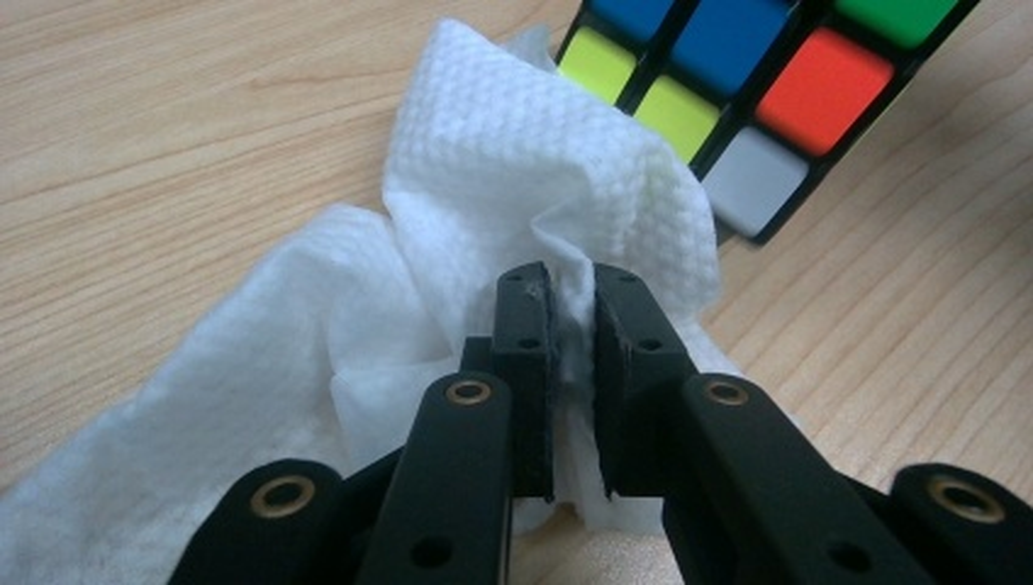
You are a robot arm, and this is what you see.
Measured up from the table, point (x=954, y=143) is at 0.0 centimeters.
